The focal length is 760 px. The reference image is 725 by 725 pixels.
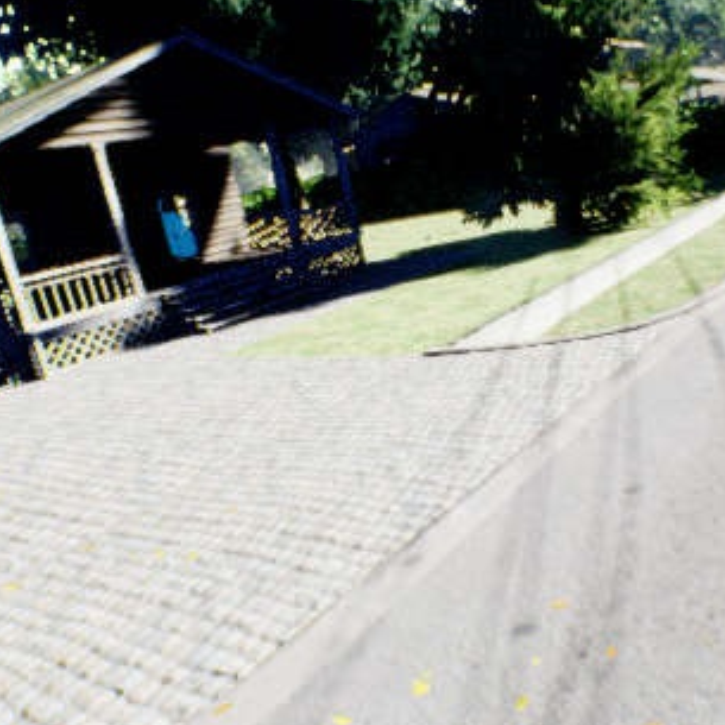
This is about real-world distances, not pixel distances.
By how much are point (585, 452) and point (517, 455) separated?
64cm

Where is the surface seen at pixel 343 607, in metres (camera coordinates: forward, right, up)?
(5.19, -0.09, -1.61)

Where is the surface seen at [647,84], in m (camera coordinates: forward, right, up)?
(19.56, 7.84, 7.61)

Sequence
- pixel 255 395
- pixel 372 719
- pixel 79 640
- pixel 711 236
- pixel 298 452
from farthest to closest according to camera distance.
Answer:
pixel 711 236
pixel 255 395
pixel 298 452
pixel 79 640
pixel 372 719

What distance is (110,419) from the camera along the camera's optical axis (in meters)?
11.9

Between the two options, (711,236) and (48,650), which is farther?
(711,236)

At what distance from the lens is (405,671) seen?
173 inches

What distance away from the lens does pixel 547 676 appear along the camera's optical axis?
13.2ft

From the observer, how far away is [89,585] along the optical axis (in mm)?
6501

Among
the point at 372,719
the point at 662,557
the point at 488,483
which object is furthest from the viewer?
the point at 488,483

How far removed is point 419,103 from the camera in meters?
42.5

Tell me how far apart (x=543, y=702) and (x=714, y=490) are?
94.1 inches

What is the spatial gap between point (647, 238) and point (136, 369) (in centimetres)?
1124

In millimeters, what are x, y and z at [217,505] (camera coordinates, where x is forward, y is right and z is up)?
(7494, -1300, -1324)

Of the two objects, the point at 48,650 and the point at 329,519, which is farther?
the point at 329,519

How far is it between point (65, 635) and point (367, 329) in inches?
356

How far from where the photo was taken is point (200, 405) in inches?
452

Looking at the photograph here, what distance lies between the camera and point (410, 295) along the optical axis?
54.7 feet

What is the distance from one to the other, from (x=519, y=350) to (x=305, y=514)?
4592 millimetres

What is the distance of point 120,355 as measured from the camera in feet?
56.9

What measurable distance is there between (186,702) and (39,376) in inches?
513

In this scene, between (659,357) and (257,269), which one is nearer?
(659,357)

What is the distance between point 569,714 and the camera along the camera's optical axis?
3.74 meters
